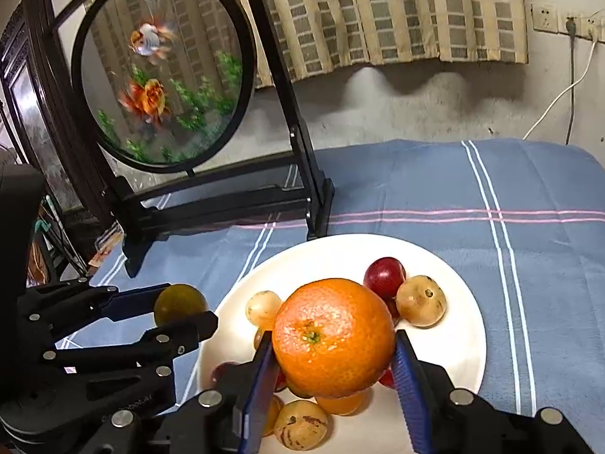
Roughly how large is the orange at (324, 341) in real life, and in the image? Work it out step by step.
Real span: about 4.1 cm
Opposite edges: (276, 357), (392, 320)
Apparent span = sqrt((392 - 276)^2 + (357 - 320)^2) = 122 px
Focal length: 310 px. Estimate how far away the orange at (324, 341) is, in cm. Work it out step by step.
Depth = focal length * real span / apparent span = 310 * 4.1 / 122 = 10.4 cm
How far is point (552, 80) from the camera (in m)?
0.673
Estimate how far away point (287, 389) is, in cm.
25.6
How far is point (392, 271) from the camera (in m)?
0.284
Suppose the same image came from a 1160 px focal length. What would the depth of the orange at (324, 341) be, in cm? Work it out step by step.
Depth = focal length * real span / apparent span = 1160 * 4.1 / 122 = 39.0 cm
